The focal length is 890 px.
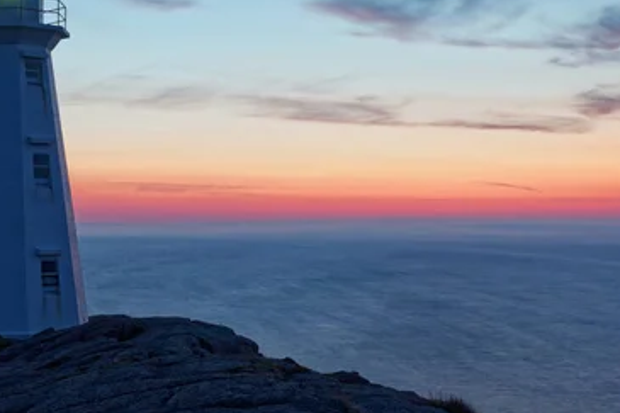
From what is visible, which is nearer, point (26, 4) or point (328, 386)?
point (328, 386)

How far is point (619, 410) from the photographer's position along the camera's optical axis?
58.0 meters

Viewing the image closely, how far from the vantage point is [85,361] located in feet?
71.1

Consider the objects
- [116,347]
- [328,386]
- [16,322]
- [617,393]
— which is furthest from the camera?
[617,393]

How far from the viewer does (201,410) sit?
48.7 ft

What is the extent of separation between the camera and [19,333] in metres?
29.4

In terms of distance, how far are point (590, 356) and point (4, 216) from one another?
61.0 meters

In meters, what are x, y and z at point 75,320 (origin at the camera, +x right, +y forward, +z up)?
(-8.04, 30.77, -3.89)

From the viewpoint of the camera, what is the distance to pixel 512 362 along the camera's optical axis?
244 feet

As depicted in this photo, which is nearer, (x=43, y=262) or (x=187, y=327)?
(x=187, y=327)

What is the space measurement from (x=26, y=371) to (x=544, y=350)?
66.7 meters

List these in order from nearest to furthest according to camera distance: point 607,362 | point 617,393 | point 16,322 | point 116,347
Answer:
point 116,347
point 16,322
point 617,393
point 607,362

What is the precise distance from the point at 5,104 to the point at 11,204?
11.3ft

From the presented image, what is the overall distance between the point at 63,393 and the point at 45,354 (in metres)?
7.53

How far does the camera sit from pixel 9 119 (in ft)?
98.8

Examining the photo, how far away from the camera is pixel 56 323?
3026 centimetres

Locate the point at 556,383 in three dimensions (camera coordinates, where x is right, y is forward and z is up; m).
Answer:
(17.99, 66.01, -12.86)

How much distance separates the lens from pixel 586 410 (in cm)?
5782

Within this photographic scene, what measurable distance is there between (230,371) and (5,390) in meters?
5.04

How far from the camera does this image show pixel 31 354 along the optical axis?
24.7 metres

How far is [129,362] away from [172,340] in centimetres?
310

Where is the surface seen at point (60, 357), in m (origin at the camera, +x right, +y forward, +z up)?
(-6.20, 22.32, -3.74)

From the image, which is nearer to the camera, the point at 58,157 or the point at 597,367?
the point at 58,157
